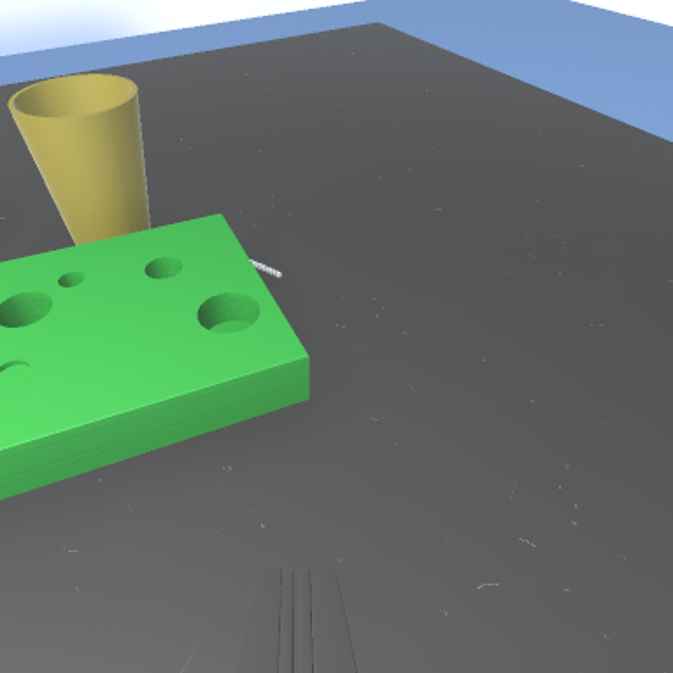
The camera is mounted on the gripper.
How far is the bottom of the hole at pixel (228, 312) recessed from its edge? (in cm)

2.1 cm

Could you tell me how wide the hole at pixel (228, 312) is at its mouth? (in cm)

3.4 cm

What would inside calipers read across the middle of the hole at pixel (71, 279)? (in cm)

1.5 cm

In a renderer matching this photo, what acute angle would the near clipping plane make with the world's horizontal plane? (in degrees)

47 deg

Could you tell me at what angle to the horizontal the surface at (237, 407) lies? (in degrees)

90 deg

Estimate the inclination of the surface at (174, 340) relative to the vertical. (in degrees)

90 deg

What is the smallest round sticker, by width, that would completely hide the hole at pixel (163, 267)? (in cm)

2.3 cm

